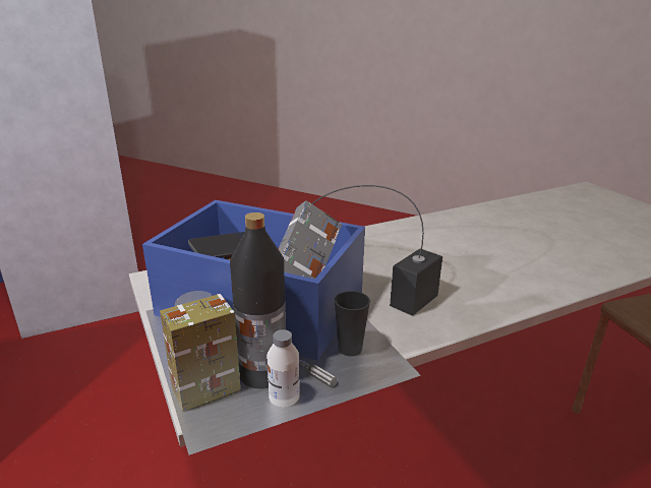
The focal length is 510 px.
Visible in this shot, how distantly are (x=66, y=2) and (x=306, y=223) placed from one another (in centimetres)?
145.7

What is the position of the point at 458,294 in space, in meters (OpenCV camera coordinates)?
(0.307, 0.117, 1.190)

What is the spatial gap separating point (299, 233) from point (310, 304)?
0.144 metres

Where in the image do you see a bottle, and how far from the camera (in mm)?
(283, 370), 829 mm

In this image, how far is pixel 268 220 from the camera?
118.8 centimetres

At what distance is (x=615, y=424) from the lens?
6.052 feet

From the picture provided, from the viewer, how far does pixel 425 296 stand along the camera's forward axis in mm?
1127

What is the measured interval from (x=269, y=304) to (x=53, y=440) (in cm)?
136.4

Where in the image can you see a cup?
(351, 321)

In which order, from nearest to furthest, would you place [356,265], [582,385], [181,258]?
[181,258] → [356,265] → [582,385]

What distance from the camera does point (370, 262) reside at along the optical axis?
1321 millimetres

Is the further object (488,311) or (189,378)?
(488,311)

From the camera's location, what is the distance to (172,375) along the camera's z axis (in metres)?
0.862

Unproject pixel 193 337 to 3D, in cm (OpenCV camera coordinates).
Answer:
(-20.6, 14.5, 80.3)

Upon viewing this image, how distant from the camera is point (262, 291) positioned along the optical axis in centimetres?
81.4

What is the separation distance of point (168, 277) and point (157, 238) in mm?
83

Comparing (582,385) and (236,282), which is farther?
(582,385)

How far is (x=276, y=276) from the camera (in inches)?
32.17

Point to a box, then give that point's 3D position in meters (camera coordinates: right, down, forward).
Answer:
(201, 350), at (-0.197, 0.170, 0.822)

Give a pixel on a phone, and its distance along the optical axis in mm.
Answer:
(217, 244), 1115 mm

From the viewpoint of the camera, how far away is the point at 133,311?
2.426 meters
